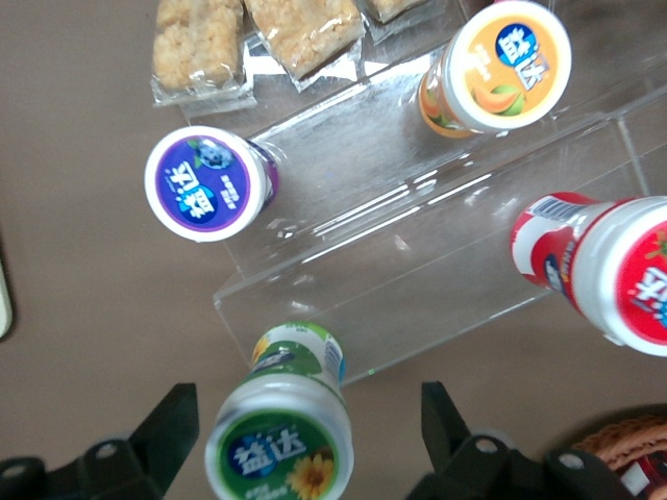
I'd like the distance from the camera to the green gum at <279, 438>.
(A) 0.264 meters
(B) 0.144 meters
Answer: B
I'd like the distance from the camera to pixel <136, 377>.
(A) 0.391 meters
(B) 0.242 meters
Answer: A
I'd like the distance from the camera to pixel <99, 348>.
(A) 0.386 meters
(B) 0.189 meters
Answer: A
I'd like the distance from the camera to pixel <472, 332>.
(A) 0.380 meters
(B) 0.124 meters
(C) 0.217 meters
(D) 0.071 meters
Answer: A
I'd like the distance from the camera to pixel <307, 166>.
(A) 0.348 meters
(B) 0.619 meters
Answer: A
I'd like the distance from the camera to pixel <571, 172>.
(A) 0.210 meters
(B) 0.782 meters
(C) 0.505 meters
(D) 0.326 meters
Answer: A
